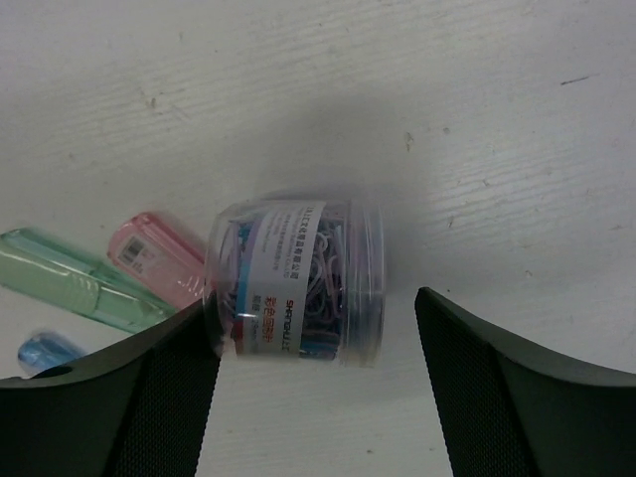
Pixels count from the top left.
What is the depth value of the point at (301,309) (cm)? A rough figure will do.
11 cm
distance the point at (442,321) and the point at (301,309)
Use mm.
44 mm
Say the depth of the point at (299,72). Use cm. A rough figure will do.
15 cm
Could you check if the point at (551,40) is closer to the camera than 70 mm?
No
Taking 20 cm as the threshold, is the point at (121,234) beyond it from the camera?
No
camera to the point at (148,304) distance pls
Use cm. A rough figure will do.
17 cm
